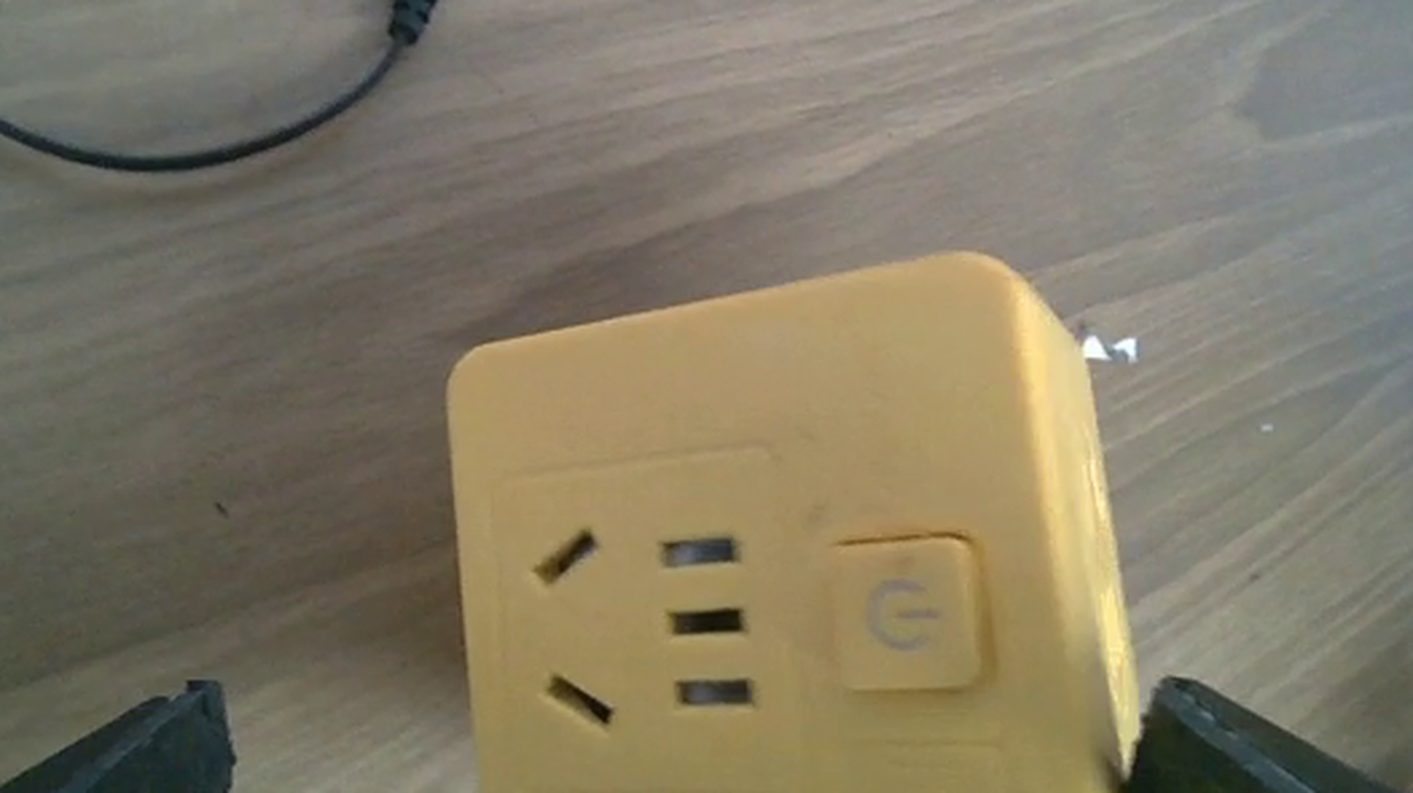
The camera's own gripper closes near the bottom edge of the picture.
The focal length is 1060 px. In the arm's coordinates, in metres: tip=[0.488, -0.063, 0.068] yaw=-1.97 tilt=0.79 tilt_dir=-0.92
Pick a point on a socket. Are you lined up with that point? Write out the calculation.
Socket: at (807, 689)
Spot straight below the gripper: (670, 757)
Gap right in the picture ≈ 0.005 m
Gap up in the picture ≈ 0.006 m
Picture right, in the arm's axes = (cos(yaw), sin(yaw)) = (cos(-1.97), sin(-1.97)) = (-0.389, -0.921)
Picture up, in the arm's axes = (-sin(yaw), cos(yaw)) = (0.921, -0.389)
Move = gap right * picture right + gap up * picture up = 0.005 * (-0.389, -0.921) + 0.006 * (0.921, -0.389) = (0.004, -0.007) m
Goal = tip + move = (0.488, -0.063) + (0.004, -0.007) = (0.492, -0.070) m
Distance to move = sqrt(0.004^2 + (-0.007)^2) = 0.008 m
Lined up (within 0.02 m)? 0.008 < 0.02, so yes
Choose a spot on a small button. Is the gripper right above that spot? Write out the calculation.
Small button: at (909, 590)
Spot straight below the gripper: (670, 757)
Gap right in the picture ≈ 0.008 m
Gap up in the picture ≈ 0.014 m
Picture right, in the arm's axes = (cos(yaw), sin(yaw)) = (cos(-1.97), sin(-1.97)) = (-0.389, -0.921)
Picture up, in the arm's axes = (-sin(yaw), cos(yaw)) = (0.921, -0.389)
Move = gap right * picture right + gap up * picture up = 0.008 * (-0.389, -0.921) + 0.014 * (0.921, -0.389) = (0.010, -0.013) m
Goal = tip + move = (0.488, -0.063) + (0.010, -0.013) = (0.498, -0.076) m
Distance to move = sqrt(0.010^2 + (-0.013)^2) = 0.016 m
Lined up (within 0.02 m)? 0.016 < 0.02, so yes
